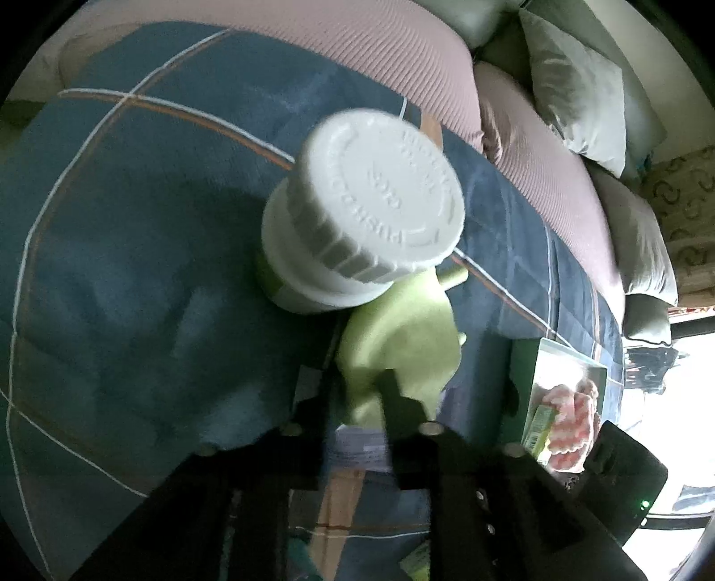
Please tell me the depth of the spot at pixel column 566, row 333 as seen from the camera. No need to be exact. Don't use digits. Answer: Twenty-seven centimetres
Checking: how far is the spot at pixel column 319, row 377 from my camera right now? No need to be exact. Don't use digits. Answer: Fourteen centimetres
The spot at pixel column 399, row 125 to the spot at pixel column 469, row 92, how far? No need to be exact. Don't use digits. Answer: Forty centimetres
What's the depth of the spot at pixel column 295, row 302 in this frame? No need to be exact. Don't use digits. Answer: Eleven centimetres
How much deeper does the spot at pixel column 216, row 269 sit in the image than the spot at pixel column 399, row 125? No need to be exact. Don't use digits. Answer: Six centimetres
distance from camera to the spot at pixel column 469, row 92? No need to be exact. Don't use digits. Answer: Thirty centimetres
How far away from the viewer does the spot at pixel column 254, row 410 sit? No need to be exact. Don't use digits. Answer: Twelve centimetres
